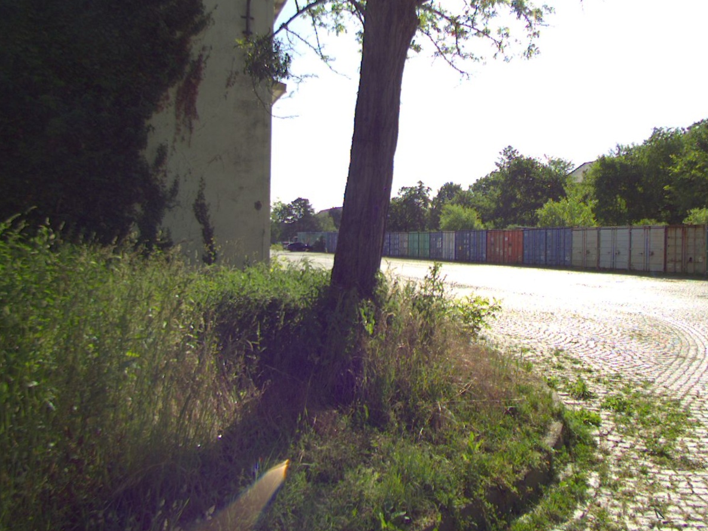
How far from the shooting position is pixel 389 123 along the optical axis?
5.50m

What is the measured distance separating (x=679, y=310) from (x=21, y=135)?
45.3 ft

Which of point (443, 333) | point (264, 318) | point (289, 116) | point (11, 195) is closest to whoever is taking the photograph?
point (264, 318)

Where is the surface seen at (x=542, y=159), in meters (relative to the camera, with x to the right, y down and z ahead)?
(24.83, -13.49, 77.91)

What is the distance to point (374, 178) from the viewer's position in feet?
18.2

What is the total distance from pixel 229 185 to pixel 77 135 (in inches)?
93.2

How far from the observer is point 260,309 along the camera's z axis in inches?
207

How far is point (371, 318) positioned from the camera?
528cm

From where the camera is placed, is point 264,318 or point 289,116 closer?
point 264,318

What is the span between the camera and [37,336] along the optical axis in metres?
3.89

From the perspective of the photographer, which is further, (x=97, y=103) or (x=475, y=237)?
(x=475, y=237)

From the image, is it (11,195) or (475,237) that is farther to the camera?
(475,237)

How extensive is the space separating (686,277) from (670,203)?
3568 cm

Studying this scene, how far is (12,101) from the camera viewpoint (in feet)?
28.6

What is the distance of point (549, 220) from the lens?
4819cm

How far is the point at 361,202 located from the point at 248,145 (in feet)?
16.2

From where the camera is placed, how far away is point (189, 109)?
952 centimetres

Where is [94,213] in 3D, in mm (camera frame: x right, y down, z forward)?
(-3961, -769, 9031)

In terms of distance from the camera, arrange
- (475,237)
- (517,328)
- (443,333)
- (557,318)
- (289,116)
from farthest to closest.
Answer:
1. (475,237)
2. (557,318)
3. (517,328)
4. (289,116)
5. (443,333)

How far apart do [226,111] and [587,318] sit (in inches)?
313

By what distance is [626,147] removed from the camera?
215 ft

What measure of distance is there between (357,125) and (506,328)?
604 centimetres

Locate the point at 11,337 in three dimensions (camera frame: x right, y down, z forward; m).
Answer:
(-2.00, 0.40, 3.47)
